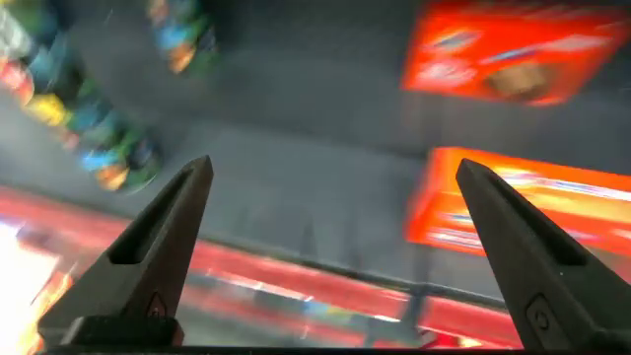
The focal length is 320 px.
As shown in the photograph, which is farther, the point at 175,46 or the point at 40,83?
the point at 175,46

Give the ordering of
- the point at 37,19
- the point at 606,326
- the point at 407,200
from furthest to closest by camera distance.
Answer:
the point at 407,200 > the point at 37,19 > the point at 606,326

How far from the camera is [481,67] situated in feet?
1.194

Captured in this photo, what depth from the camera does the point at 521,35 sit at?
32.7 centimetres

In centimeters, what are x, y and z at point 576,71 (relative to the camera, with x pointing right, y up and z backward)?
(28.4, 11.4, -34.4)

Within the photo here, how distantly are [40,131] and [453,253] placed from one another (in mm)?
481

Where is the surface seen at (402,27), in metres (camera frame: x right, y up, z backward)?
(0.109, 0.184, -0.393)

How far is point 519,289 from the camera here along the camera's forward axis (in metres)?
0.086

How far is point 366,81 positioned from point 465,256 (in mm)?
237

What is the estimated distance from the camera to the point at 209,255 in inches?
12.48

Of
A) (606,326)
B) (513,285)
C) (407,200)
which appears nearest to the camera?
(606,326)

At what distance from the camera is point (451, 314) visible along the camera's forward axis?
10.76 inches

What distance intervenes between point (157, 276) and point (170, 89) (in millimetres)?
395

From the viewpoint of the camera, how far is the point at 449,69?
14.78 inches

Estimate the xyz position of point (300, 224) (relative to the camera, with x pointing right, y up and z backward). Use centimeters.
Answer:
(-1.4, -4.6, -31.6)

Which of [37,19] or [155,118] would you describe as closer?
[37,19]

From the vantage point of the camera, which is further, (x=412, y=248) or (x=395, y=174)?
(x=395, y=174)

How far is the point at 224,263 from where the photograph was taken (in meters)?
0.317

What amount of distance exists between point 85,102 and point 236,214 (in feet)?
0.524

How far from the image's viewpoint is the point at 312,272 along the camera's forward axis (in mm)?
295

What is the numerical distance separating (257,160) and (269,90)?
0.105 metres

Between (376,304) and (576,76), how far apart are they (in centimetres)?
32.9

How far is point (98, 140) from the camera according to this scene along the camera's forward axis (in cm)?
28.1
